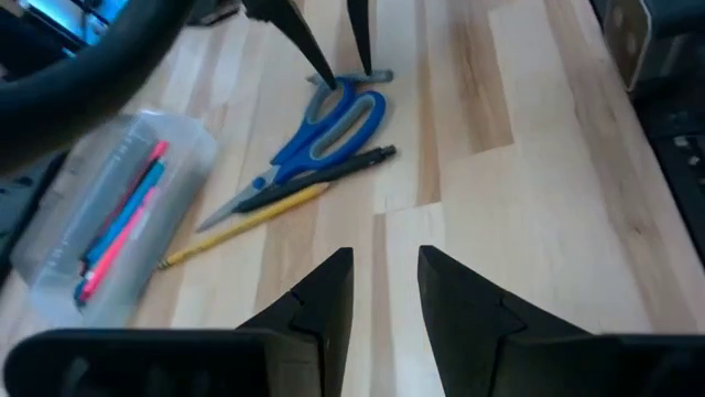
Q: How far ahead of the fingertips is the yellow pencil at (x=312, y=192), measured along the gripper's pointing direction? No need to be exact.
A: 6 inches.
Q: How far ahead of the fingertips is the black pen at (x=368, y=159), measured along the gripper's pointing direction? No need to be exact.
A: 5 inches.
Q: With respect to the gripper, is the yellow pencil located on the left or on the right?
A: Left.
